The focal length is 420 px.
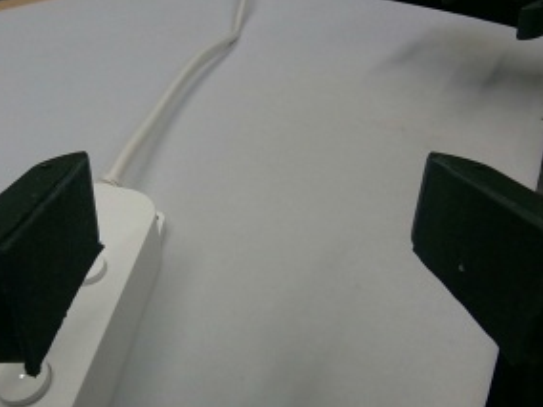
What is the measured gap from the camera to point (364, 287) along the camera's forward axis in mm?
195

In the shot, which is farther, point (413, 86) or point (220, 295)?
point (413, 86)

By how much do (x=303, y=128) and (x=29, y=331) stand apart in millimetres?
249

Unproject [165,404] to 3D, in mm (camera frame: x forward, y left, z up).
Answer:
(143, 37, -71)

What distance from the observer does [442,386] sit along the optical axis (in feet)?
0.536

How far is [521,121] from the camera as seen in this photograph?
1.111ft

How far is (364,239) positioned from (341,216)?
1.9cm

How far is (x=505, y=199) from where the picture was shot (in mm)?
82

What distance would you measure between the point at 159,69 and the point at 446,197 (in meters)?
0.314

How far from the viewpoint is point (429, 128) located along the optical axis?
12.41 inches

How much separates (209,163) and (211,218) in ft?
0.165

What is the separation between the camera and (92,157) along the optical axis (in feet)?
0.809

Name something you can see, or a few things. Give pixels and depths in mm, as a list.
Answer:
- strip (127,253): 155 mm

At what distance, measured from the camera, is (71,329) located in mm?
128

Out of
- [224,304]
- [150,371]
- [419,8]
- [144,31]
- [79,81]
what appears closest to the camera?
[150,371]

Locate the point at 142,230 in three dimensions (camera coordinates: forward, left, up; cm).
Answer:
(16.5, 5.3, -1.1)

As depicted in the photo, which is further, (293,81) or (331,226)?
(293,81)

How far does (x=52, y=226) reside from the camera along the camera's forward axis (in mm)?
78
